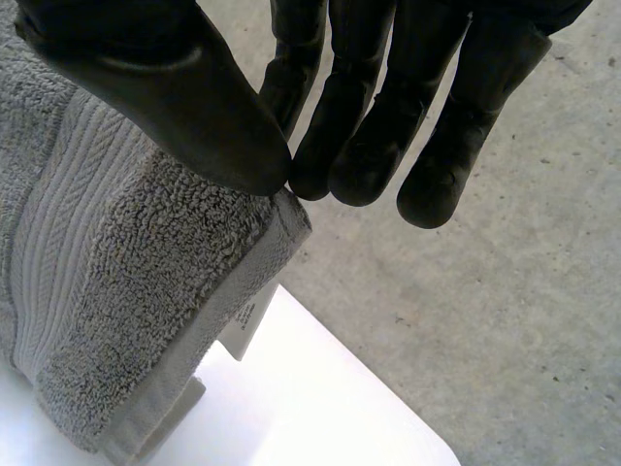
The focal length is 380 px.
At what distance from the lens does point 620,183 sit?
1.766ft

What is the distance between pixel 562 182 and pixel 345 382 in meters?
0.448

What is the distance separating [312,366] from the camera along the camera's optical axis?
0.591 m

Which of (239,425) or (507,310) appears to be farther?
(507,310)

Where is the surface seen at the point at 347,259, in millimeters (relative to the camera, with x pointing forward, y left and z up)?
(681, -72, -53)

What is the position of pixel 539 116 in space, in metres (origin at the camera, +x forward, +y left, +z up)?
(0.561, -0.345, 0.167)

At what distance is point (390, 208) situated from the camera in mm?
646

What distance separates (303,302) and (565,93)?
0.532m

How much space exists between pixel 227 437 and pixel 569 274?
1.743ft

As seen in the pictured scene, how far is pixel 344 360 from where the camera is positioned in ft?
2.157

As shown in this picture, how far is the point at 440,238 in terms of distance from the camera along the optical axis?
626 mm

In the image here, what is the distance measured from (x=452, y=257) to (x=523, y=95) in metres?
0.266

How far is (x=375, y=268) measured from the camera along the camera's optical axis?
0.667 meters

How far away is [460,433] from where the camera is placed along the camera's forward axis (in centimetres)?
65.2

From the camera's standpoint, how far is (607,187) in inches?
21.40

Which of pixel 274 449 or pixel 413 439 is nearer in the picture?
pixel 274 449
